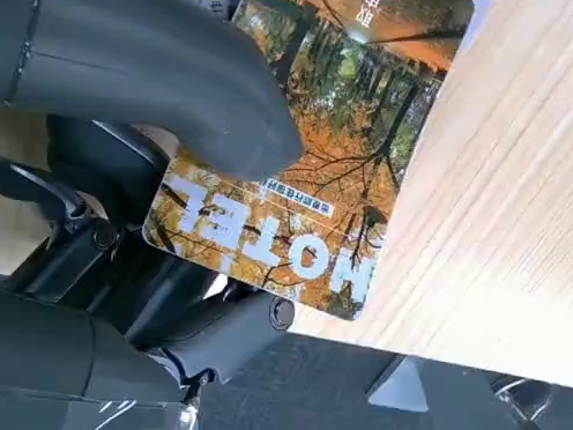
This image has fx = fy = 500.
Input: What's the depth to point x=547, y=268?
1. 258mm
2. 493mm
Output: 1.
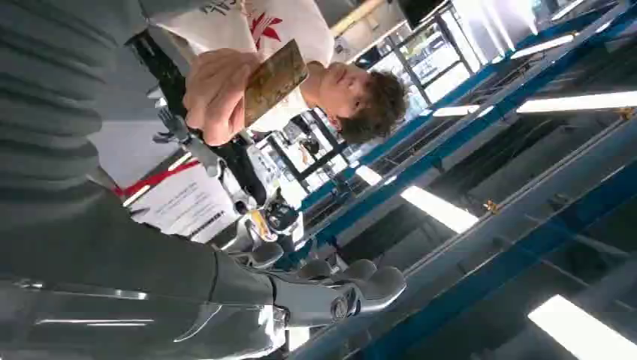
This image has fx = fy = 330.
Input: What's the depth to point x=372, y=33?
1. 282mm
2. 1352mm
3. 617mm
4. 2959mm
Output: 4.
